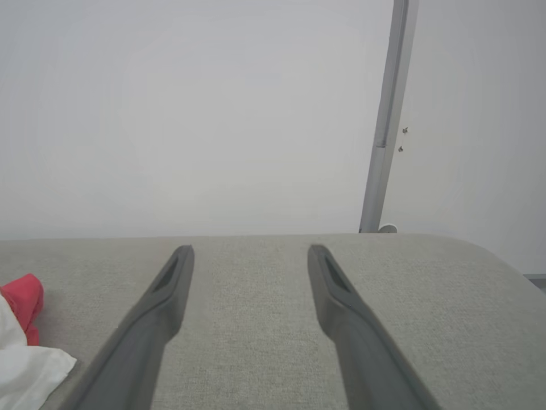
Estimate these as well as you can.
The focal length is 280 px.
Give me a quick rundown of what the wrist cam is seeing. Two dark grey gripper fingers reach in from the bottom over a speckled grey surface that is mostly clear. Some crumpled red and white material sits at the left edge. Behind the surface is a plain pale backdrop with a slightly tilted metal post right of center.
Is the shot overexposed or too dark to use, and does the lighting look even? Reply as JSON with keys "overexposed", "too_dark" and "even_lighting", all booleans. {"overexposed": false, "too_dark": false, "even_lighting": true}
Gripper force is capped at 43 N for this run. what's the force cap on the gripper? 43 N
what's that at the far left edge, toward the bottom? red and white crumpled fabric-like material
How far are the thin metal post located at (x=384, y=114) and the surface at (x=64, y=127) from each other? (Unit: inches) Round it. 23 in.
